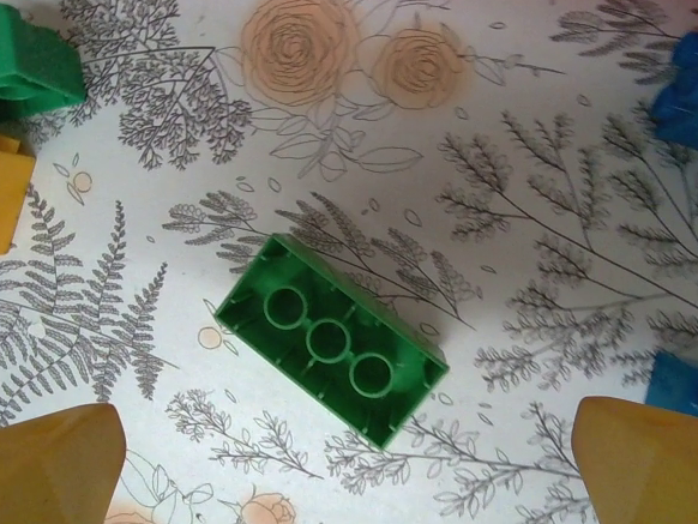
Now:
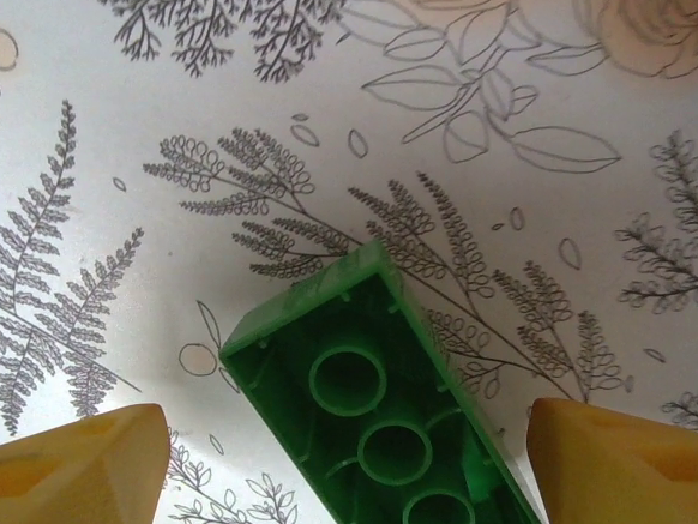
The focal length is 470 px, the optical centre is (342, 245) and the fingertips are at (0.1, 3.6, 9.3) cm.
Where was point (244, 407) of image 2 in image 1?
[243, 365]
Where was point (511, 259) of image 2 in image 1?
[378, 229]
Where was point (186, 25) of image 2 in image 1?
[174, 146]
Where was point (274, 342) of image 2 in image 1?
[241, 300]
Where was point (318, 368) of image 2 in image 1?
[267, 304]
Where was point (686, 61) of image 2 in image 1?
[439, 96]
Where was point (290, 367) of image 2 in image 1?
[255, 312]
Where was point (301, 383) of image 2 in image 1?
[263, 318]
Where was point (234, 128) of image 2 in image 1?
[207, 193]
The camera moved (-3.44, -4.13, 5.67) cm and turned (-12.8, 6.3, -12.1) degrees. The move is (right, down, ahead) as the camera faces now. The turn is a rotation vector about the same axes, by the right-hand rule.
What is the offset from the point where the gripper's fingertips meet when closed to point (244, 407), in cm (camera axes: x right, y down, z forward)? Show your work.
Same point in image 1: (243, 365)
Lens distortion: small
With the camera's turn undone = (243, 365) rotated by (12.8, -6.3, 12.1) degrees = (179, 231)
Shift in y = 231 − 407 = -176 px
Pixels from centre = 231 − 245 = -14 px
Depth = (focal length × move down − pixels from centre × move ahead) ÷ shift = (470 × (-4.13) − (-14) × 5.67) ÷ (-176) = (-1941.1 − (-79.38)) ÷ (-176) = -1861.72 ÷ (-176) = 10.6 cm
Right of the camera = (x − centre x) × depth ÷ focal length = (244 − 342) × 10.6 ÷ 470 = -2.2 cm
Down from the camera = (y − centre y) × depth ÷ focal length = (407 − 245) × 10.6 ÷ 470 = 3.7 cm
Offset = (right, down, depth) − fingertips = (-2.2, 3.7, 10.6) − (0.1, 3.6, 9.3) = (-2.3, 0.1, 1.3) cm
Between the fingers? maybe
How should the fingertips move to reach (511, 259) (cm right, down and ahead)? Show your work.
Same point in image 1: (378, 229)
Lens distortion: small
With the camera's turn undone = (378, 229) rotated by (12.8, -6.3, 12.1) degrees = (341, 125)
Shift in x = 341 − 511 = -170 px
Pixels from centre = 341 − 342 = -1 px
Depth = (focal length × move right − pixels from centre × move ahead) ÷ shift = (470 × (-3.44) − (-1) × 5.67) ÷ (-170) = (-1616.8 − (-5.67)) ÷ (-170) = -1611.13 ÷ (-170) = 9.5 cm
Right of the camera = (x − centre x) × depth ÷ focal length = (511 − 342) × 9.5 ÷ 470 = 3.4 cm
Down from the camera = (y − centre y) × depth ÷ focal length = (259 − 245) × 9.5 ÷ 470 = 0.3 cm
Offset = (right, down, depth) − fingertips = (3.4, 0.3, 9.5) − (0.1, 3.6, 9.3) = (3.3, -3.3, 0.2) cm
Between the fingers? no
